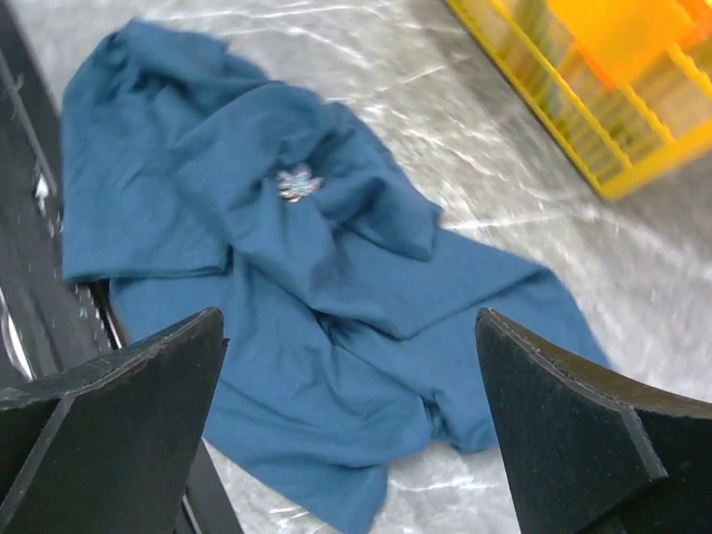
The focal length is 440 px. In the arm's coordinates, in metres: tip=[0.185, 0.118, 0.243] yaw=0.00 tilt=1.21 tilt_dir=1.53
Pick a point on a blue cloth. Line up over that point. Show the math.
Blue cloth: at (349, 299)
Spot straight below the gripper: (331, 374)
Gap right in the picture ≈ 0.014 m
Gap up in the picture ≈ 0.059 m
Picture right, in the arm's axes = (cos(yaw), sin(yaw)) = (cos(0.00), sin(0.00)) = (1.000, 0.000)
Picture up, in the arm's axes = (-sin(yaw), cos(yaw)) = (0.000, 1.000)
Move = gap right × picture right + gap up × picture up = 0.014 × (1.000, 0.000) + 0.059 × (0.000, 1.000) = (0.014, 0.059) m
Goal = tip + move = (0.185, 0.118) + (0.014, 0.059) = (0.199, 0.177) m
Distance to move = √(0.014² + 0.059²) = 0.061 m
Lined up already (within 0.02 m)? 0.061 ≥ 0.02, so no
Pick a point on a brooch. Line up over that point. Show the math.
Brooch: at (297, 183)
Spot straight below the gripper: (331, 374)
Gap right in the picture ≈ -0.034 m
Gap up in the picture ≈ 0.166 m
Picture right, in the arm's axes = (cos(yaw), sin(yaw)) = (cos(0.00), sin(0.00)) = (1.000, 0.000)
Picture up, in the arm's axes = (-sin(yaw), cos(yaw)) = (0.000, 1.000)
Move = gap right × picture right + gap up × picture up = -0.034 × (1.000, 0.000) + 0.166 × (0.000, 1.000) = (-0.034, 0.166) m
Goal = tip + move = (0.185, 0.118) + (-0.034, 0.166) = (0.151, 0.284) m
Distance to move = √((-0.034)² + 0.166²) = 0.169 m
Lined up already (within 0.02 m)? 0.169 ≥ 0.02, so no
